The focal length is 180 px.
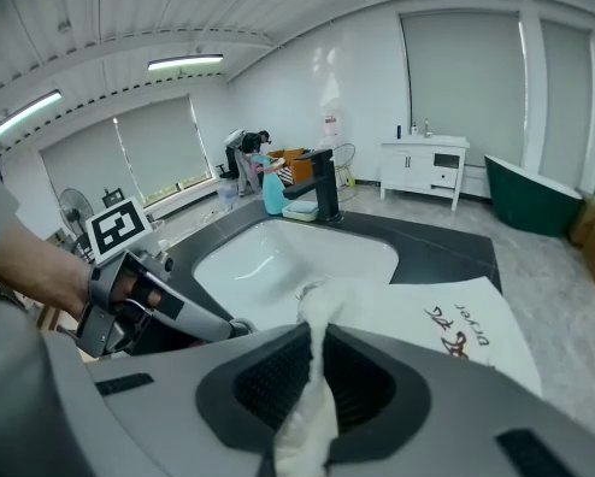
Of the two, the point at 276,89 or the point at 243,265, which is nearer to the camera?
the point at 243,265

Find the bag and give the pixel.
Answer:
(460, 322)

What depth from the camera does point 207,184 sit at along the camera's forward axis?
13.557ft

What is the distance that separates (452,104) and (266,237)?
2721 mm

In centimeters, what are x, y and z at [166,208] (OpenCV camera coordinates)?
(-290.6, -64.4, 362.5)

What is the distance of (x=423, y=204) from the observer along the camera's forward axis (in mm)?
1912

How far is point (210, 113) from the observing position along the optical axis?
3.72 m

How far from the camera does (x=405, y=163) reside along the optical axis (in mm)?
1811

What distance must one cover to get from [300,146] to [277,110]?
0.91 meters

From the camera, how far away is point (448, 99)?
1452 mm

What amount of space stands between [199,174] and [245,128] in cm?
158.8

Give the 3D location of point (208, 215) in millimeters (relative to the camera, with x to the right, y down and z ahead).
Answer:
(-1580, -414, 3113)

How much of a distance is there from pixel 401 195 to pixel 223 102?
4.59 meters

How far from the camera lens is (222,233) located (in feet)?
1.84

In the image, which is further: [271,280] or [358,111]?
[358,111]

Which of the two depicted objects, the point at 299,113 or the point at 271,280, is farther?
the point at 299,113

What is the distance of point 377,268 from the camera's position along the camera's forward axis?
0.35 m

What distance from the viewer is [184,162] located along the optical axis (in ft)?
12.52
